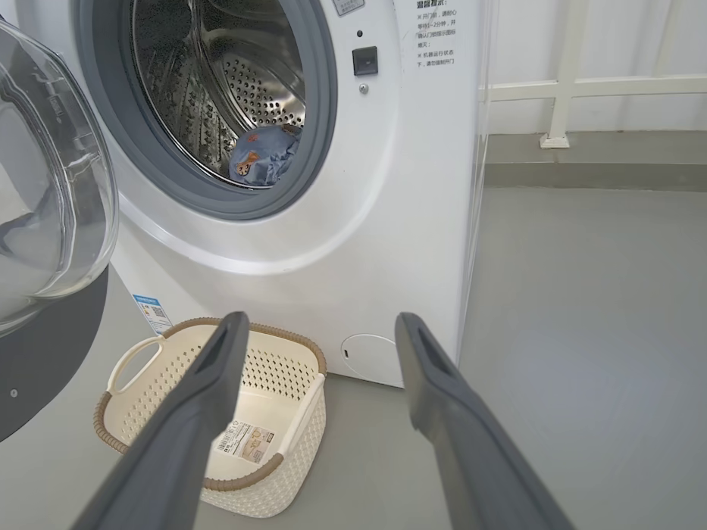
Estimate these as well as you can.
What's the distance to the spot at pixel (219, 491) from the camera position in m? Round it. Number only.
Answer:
0.34
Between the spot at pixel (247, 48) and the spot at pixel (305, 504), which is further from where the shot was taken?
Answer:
spot at pixel (247, 48)
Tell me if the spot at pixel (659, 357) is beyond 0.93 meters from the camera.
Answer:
Nope
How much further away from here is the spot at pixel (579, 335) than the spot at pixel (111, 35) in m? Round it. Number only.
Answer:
0.24
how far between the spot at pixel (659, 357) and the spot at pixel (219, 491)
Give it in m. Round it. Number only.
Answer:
0.63
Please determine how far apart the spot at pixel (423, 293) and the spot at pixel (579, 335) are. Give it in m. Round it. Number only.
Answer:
0.36
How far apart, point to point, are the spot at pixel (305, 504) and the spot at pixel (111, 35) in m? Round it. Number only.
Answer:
0.61
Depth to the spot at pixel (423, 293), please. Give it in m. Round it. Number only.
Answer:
0.43
